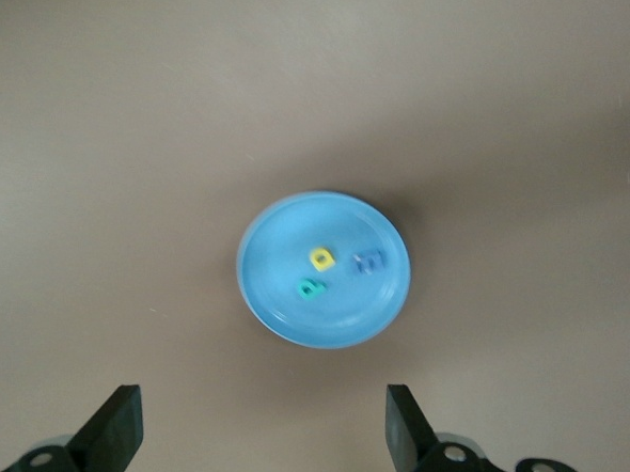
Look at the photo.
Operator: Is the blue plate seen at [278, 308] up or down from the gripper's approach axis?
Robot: down
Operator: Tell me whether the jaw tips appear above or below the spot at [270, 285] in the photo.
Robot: below
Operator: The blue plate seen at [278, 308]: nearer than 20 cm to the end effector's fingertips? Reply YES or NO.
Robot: NO
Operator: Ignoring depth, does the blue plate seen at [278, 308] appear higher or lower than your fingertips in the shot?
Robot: higher
